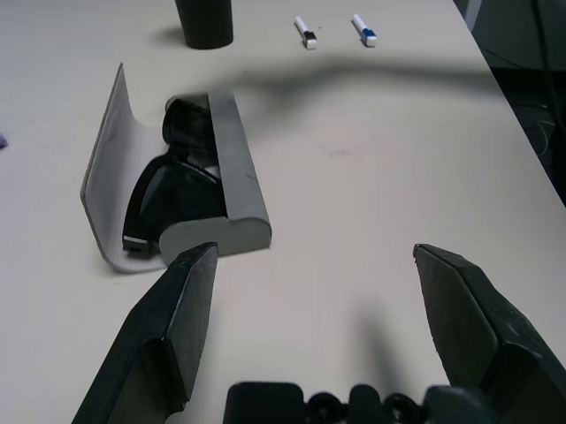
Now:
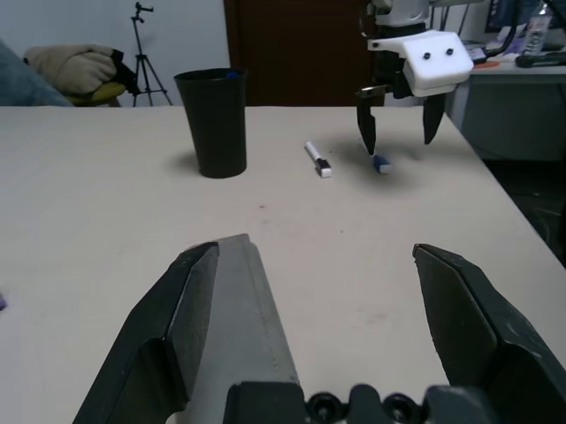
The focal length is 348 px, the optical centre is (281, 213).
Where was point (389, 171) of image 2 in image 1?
[376, 44]
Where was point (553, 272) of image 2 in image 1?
[508, 124]
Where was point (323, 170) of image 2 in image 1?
[308, 42]
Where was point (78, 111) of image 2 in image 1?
out of view
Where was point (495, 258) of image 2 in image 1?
[458, 113]
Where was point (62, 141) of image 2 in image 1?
[43, 15]
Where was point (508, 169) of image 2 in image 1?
[520, 79]
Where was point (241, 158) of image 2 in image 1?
[227, 28]
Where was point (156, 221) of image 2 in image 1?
[143, 83]
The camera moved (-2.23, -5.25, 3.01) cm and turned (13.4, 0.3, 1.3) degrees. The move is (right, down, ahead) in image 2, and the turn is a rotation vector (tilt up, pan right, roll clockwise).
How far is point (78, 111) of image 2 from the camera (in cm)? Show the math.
Same point in image 1: out of view, so can't triangulate
Estimated depth ≈ 77.8 cm
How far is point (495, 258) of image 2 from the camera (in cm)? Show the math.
Same point in image 1: (458, 113)
Lens distortion: small
With the camera's turn undone = (458, 113) rotated by (-13.4, -0.3, -1.3) degrees = (448, 193)
Shift in y = 193 − 258 = -65 px
Pixels from centre = 193 − 213 = -20 px
Depth = (focal length × move down − pixels from centre × move ahead) / shift = (348 × (-5.25) − (-20) × 3.01) / (-65) = (-1827 − (-60.2)) / (-65) = -1766.8 / (-65) = 27.2 cm
